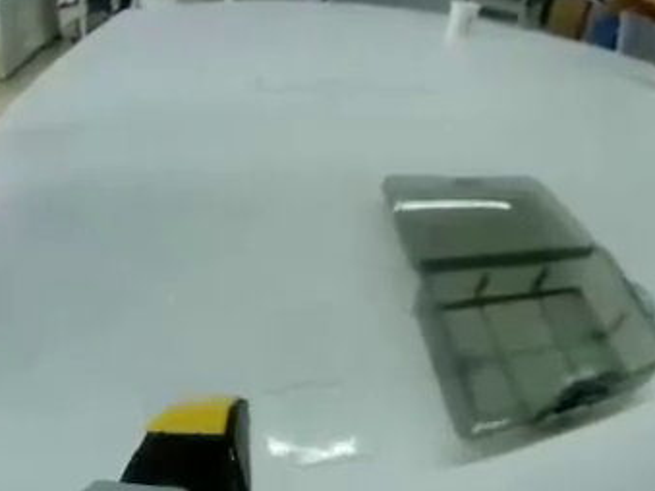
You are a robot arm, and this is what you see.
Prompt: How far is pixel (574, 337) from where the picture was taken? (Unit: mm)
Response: 270 millimeters.

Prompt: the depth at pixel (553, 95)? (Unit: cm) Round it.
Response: 63 centimeters.

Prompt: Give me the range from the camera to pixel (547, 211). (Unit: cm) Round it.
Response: 35 centimeters.

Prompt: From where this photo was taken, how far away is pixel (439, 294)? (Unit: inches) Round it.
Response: 11 inches.

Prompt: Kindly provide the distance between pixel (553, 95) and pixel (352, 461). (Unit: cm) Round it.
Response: 70 centimeters.

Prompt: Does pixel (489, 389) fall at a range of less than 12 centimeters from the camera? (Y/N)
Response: N.

